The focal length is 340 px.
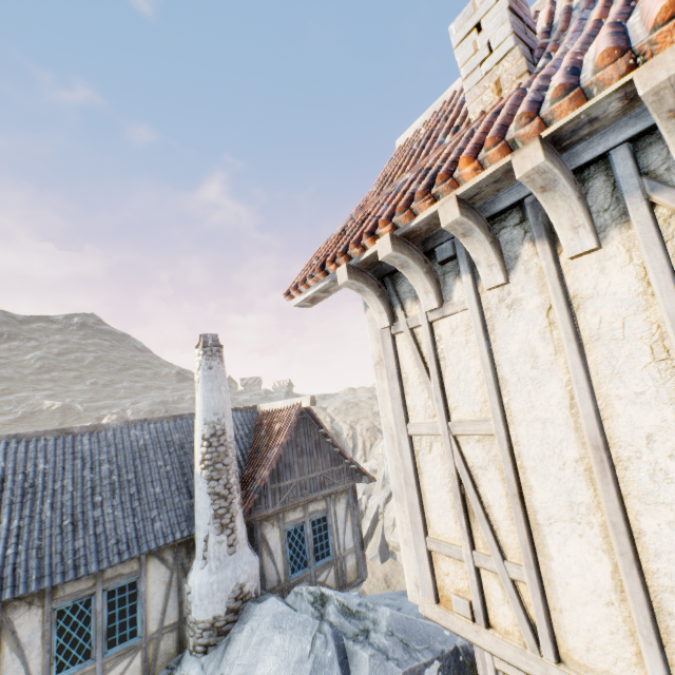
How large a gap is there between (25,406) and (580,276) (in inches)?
2900

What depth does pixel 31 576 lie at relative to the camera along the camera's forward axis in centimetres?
667

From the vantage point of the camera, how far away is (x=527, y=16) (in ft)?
10.2

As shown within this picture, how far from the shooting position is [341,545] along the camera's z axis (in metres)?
10.8

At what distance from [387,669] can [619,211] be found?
7.75 m

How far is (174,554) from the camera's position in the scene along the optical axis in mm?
8484

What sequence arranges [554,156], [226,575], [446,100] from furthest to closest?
[226,575], [446,100], [554,156]

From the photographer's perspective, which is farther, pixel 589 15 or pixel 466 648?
pixel 466 648

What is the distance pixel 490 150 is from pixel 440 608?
3198 millimetres

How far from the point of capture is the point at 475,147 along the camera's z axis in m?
1.95

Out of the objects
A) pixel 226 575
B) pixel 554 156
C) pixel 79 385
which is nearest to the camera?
pixel 554 156

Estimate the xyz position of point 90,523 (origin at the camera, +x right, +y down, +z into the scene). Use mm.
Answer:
(-5708, 4296, 7789)

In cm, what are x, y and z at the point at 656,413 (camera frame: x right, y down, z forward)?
(154, 37, 163)

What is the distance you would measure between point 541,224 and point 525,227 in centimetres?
12

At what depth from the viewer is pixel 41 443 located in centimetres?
881

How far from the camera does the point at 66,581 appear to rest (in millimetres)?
6820

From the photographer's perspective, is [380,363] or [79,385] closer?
[380,363]

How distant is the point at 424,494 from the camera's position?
2809mm

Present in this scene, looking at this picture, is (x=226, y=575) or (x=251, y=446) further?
(x=251, y=446)

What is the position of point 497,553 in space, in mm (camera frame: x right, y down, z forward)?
(1068, 1442, 2256)

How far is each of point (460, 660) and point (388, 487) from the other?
103 ft

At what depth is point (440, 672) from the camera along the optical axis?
619 cm

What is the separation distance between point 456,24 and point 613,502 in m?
4.19
